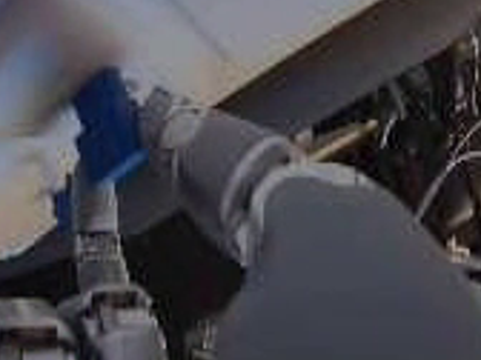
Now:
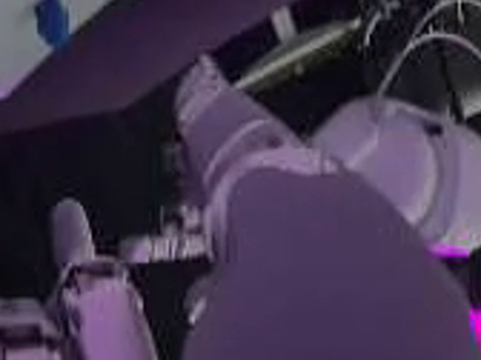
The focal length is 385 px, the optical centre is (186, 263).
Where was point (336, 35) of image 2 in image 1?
[352, 137]
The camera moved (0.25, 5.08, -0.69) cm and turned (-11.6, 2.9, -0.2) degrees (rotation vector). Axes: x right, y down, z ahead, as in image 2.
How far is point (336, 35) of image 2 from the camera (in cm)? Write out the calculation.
Same point in image 1: (352, 137)
Lens distortion: too large to triangulate
Estimated depth ≈ 138.3 cm
